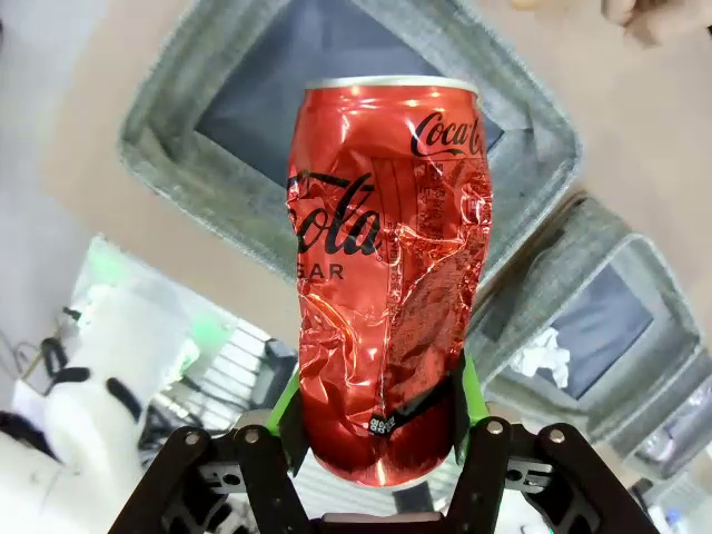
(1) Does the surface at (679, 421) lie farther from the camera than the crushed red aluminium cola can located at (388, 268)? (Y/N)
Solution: Y
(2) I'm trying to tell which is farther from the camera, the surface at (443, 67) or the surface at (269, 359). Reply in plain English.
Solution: The surface at (269, 359), I'd say.
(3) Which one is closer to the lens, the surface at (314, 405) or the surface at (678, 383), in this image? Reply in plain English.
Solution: The surface at (314, 405) is in front.
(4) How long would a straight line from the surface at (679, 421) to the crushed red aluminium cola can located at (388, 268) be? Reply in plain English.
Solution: Estimated: 854 mm.
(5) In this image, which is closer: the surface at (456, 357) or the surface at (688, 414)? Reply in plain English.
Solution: Going with the surface at (456, 357).
